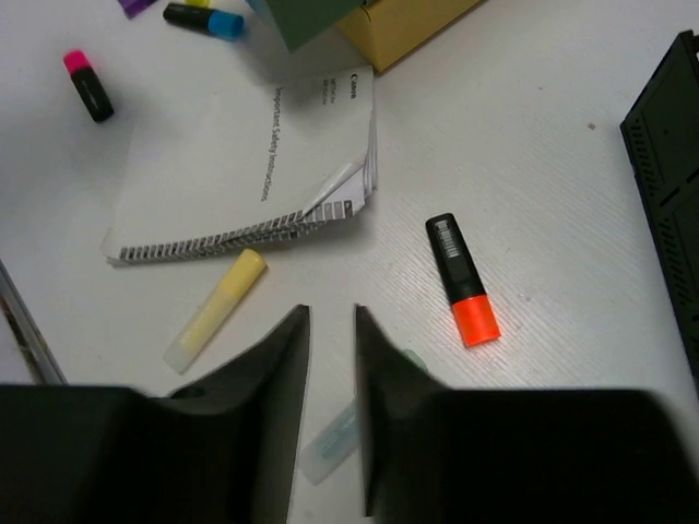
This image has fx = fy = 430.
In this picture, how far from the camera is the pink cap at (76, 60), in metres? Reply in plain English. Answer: The camera is separated from the pink cap at (76, 60) by 0.485 m.
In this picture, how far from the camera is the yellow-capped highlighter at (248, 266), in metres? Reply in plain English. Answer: The camera is separated from the yellow-capped highlighter at (248, 266) by 0.360 m.
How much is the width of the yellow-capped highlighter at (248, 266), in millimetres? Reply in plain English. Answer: Side to side, the width of the yellow-capped highlighter at (248, 266) is about 23 mm.
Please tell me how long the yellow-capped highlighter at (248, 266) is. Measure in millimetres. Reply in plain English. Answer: Measured end to end, the yellow-capped highlighter at (248, 266) is approximately 119 mm.
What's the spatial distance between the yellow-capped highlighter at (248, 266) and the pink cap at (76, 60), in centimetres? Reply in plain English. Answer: In the real scene, the yellow-capped highlighter at (248, 266) and the pink cap at (76, 60) are separated by 35.2 cm, point to point.
